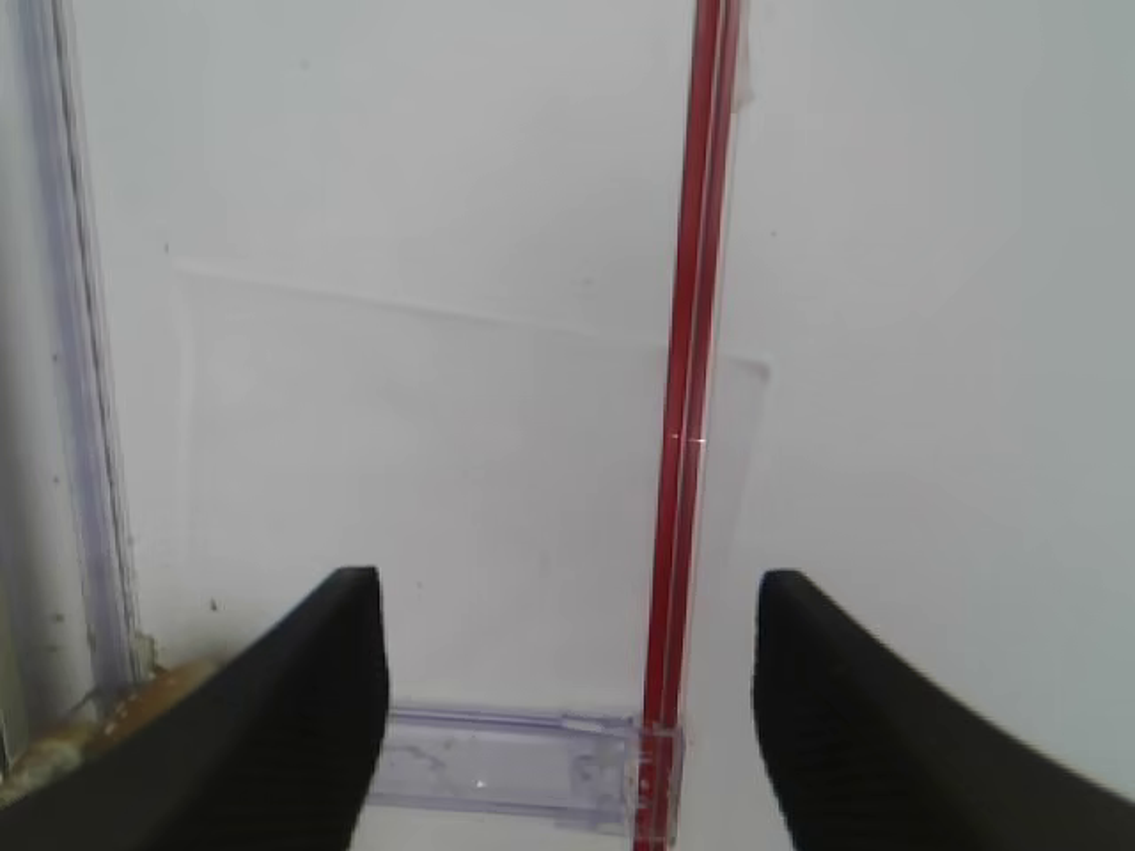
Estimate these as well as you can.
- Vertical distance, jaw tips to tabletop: 118 mm.
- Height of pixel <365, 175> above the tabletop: 0 mm.
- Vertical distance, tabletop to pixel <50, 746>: 46 mm.
